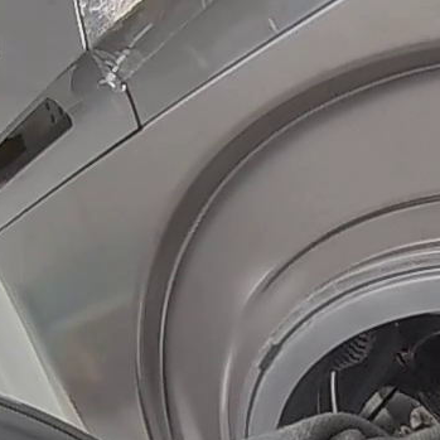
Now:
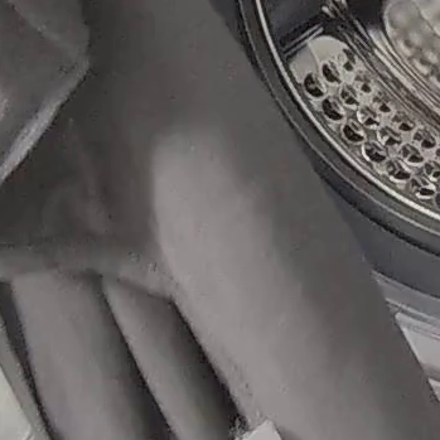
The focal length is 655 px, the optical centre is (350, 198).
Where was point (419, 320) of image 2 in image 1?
out of view
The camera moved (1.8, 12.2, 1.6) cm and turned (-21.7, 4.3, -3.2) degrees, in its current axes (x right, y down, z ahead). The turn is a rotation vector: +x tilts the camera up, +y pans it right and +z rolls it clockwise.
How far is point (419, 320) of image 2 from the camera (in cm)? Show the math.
In image 1: out of view, so can't triangulate
Depth by eye ≈ 38.6 cm
